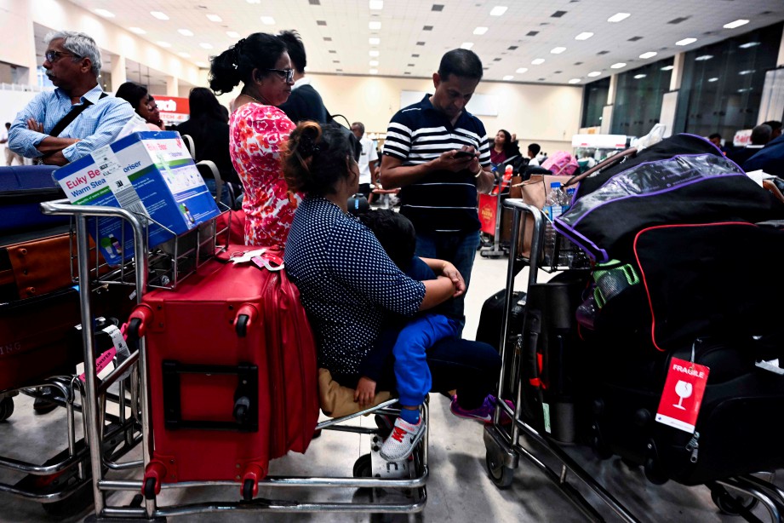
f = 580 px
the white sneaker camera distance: 1.75 m
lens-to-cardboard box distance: 1.45 m
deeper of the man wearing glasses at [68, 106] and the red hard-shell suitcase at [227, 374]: the man wearing glasses
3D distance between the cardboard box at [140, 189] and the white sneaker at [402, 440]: 1.02 m
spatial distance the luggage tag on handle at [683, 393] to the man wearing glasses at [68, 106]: 2.45 m
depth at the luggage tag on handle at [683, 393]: 1.44 m
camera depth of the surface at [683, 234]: 1.46 m
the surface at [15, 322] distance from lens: 1.63 m
